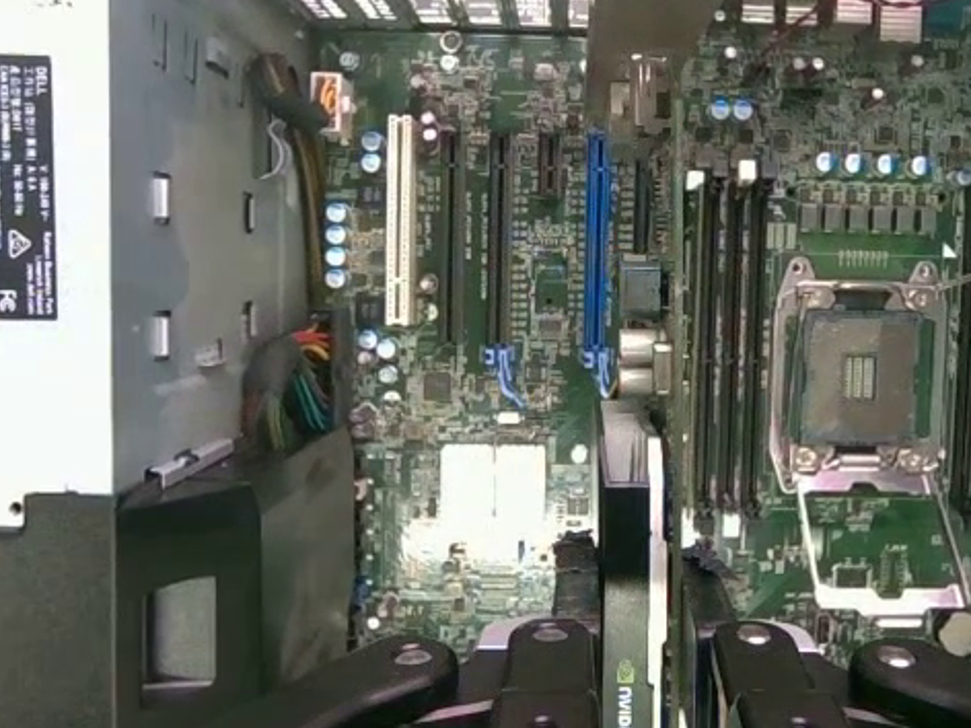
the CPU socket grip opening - 76 millimetres.
